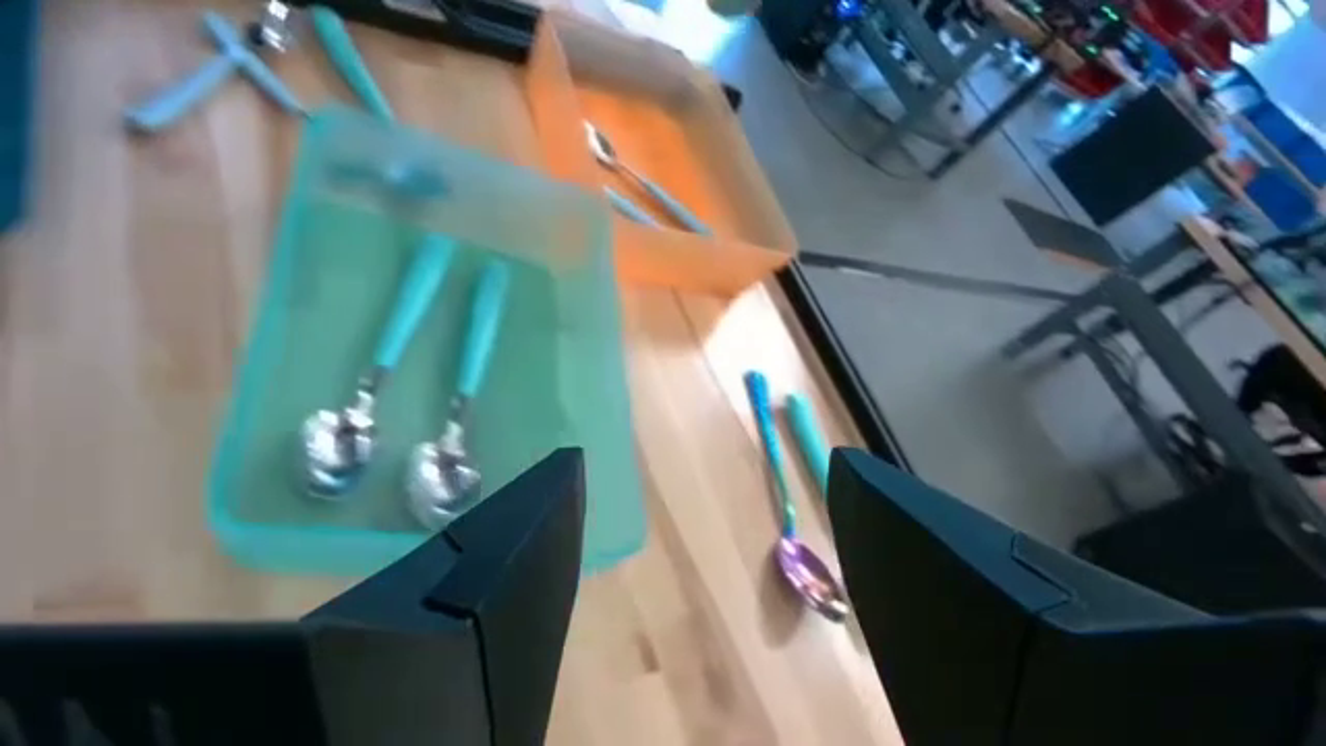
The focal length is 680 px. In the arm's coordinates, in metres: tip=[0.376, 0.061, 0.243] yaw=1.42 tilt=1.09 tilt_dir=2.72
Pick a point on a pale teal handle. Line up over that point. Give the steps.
Pale teal handle: pixel (494, 280)
Going straight down, the gripper lands at: (412, 743)
Gap right in the image ≈ -0.009 m, after correcting for the viewing angle (in raw pixels, the point is right of the landing spot)
Gap up in the image ≈ 0.268 m
Image right, in the arm's axes = (cos(yaw), sin(yaw)) = (cos(1.42), sin(1.42)) = (0.150, 0.989)
Image up, in the arm's axes = (-sin(yaw), cos(yaw)) = (-0.989, 0.150)
Move = gap right × image right + gap up × image up = -0.009 × (0.150, 0.989) + 0.268 × (-0.989, 0.150) = (-0.266, 0.031) m
New position = tip + move = (0.376, 0.061) + (-0.266, 0.031) = (0.110, 0.092) m
Length of the move = √((-0.266)² + 0.031²) = 0.268 m
Lined up to begin with (within 0.02 m)? 0.268 ≥ 0.02, so no
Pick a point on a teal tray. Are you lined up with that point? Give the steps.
Teal tray: pixel (554, 400)
Going straight down, the gripper lands at: (412, 743)
Gap right in the image ≈ 0.045 m
Gap up in the image ≈ 0.197 m
Image right, in the arm's axes = (cos(yaw), sin(yaw)) = (cos(1.42), sin(1.42)) = (0.150, 0.989)
Image up, in the arm's axes = (-sin(yaw), cos(yaw)) = (-0.989, 0.150)
Move = gap right × image right + gap up × image up = 0.045 × (0.150, 0.989) + 0.197 × (-0.989, 0.150) = (-0.188, 0.074) m
New position = tip + move = (0.376, 0.061) + (-0.188, 0.074) = (0.188, 0.135) m
Length of the move = √((-0.188)² + 0.074²) = 0.202 m
Lined up (within 0.02 m)? 0.202 ≥ 0.02, so no
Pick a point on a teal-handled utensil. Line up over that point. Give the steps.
Teal-handled utensil: pixel (444, 477)
Going straight down, the gripper lands at: (412, 743)
Gap right in the image ≈ -0.013 m, after correcting for the viewing angle (in raw pixels, the point is right of the landing spot)
Gap up in the image ≈ 0.119 m
Image right, in the arm's axes = (cos(yaw), sin(yaw)) = (cos(1.42), sin(1.42)) = (0.150, 0.989)
Image up, in the arm's axes = (-sin(yaw), cos(yaw)) = (-0.989, 0.150)
Move = gap right × image right + gap up × image up = -0.013 × (0.150, 0.989) + 0.119 × (-0.989, 0.150) = (-0.120, 0.005) m
New position = tip + move = (0.376, 0.061) + (-0.120, 0.005) = (0.256, 0.066) m
Length of the move = √((-0.120)² + 0.005²) = 0.120 m
Lined up to begin with (within 0.02 m)? 0.120 ≥ 0.02, so no
